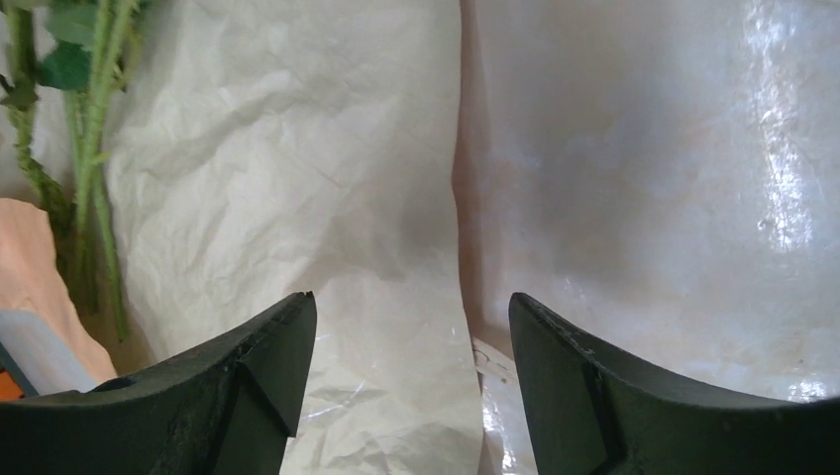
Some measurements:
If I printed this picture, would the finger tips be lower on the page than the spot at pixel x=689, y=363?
No
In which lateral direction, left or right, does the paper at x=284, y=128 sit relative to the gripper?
Left
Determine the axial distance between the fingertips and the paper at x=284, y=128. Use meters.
0.08 m
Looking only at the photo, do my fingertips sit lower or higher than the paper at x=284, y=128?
Lower
